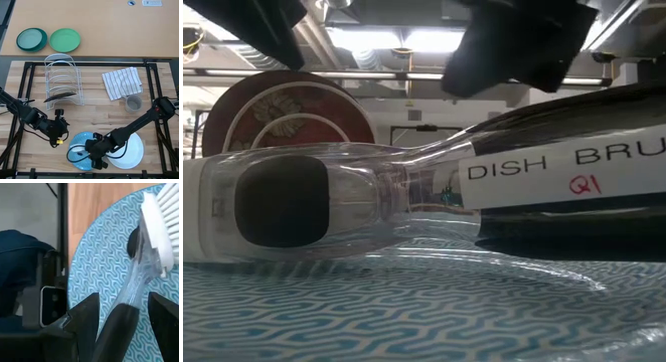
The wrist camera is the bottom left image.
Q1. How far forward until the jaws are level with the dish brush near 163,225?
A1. About 0.049 m

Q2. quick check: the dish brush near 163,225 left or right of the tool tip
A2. Right

